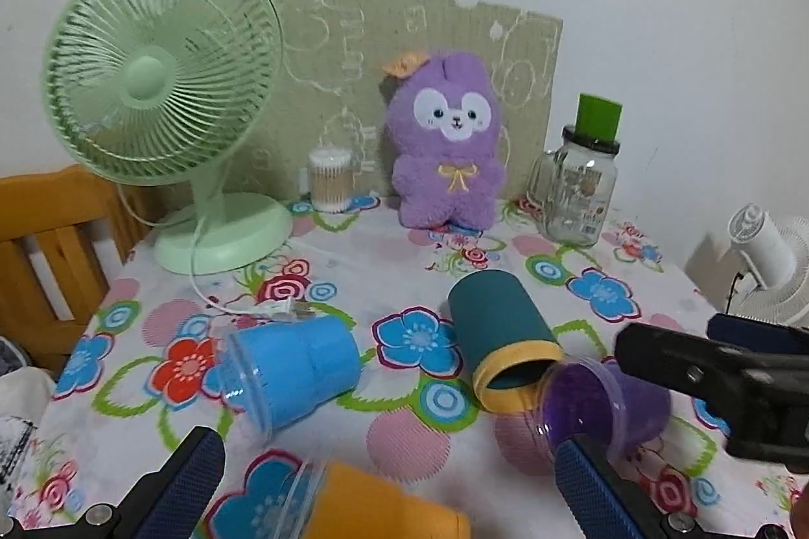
Which way, rightward or leftward in the camera's view, must the green fan be slid to knock into the purple plush toy?
Answer: Rightward
Which would a tape measure from the camera show a bigger reading for, the purple plush toy or the green fan?
Answer: The purple plush toy
Compared with the right side of the image, does the left side show more or less of the purple cup at (x=586, y=395)?
Answer: Less
If this image were mirrored left-to-right, would the purple cup at (x=586, y=395) then be to the left or right of the green fan?
Answer: Left
If the purple plush toy were used as a stand-in for the size of the blue cup at (x=280, y=372), would that underestimate or overestimate the size of the blue cup at (x=280, y=372)?
Answer: Overestimate
If the photo were rotated a quarter turn clockwise, would the blue cup at (x=280, y=372) end up nearer the top or bottom?
Answer: Top
